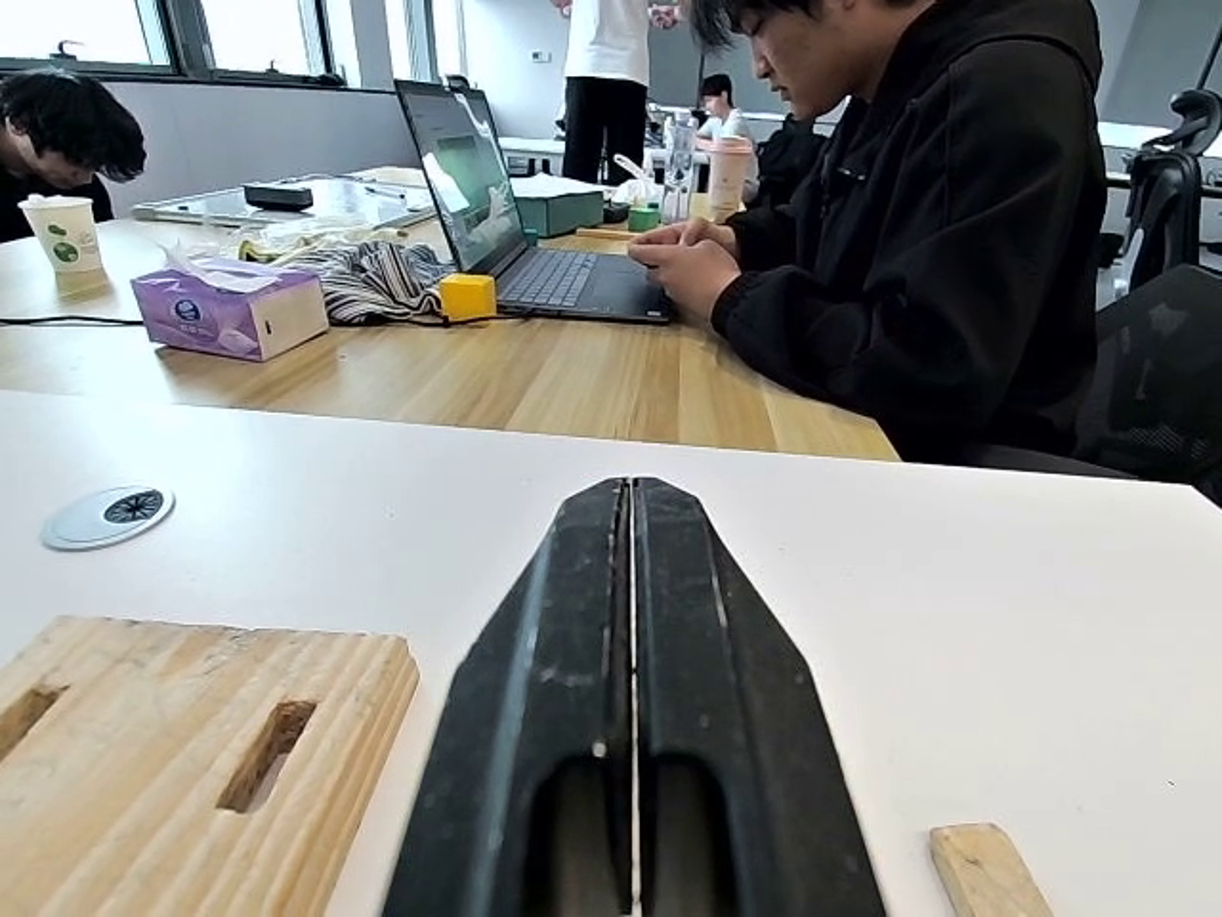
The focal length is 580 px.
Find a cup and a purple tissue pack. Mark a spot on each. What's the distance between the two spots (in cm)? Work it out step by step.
Cup: at (62, 220), depth ≈ 69.9 cm
Purple tissue pack: at (222, 316), depth ≈ 51.0 cm
Offset across the image ≈ 37.8 cm
Depth offset = 69.9 − 51.0 = 18.9 cm
Total distance = √(offset across the image² + depth offset²) = √(37.8² + 18.9²) = 42.3 cm
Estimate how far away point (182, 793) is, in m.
0.17
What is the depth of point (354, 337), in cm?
59.1
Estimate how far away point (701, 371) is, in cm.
58.5
